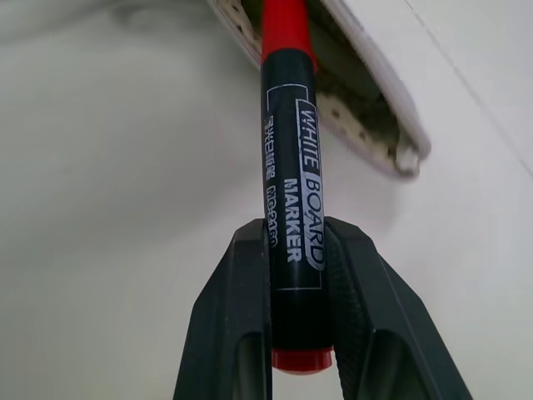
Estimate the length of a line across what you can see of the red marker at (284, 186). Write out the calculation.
True size: about 1.6 cm
Edge pixels: (263, 187), (321, 185)
Size in pixels = sqrt((321 - 263)^2 + (187 - 185)^2) = 58 px
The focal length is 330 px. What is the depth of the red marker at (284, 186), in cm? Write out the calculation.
Depth = focal length * true size / size in pixels = 330 * 1.6 / 58 = 9.1 cm
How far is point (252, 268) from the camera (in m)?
0.067
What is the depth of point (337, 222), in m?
0.087
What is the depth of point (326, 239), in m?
0.084
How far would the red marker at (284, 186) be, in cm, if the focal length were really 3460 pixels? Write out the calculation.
Depth = focal length * true size / size in pixels = 3460 * 1.6 / 58 = 95.4 cm
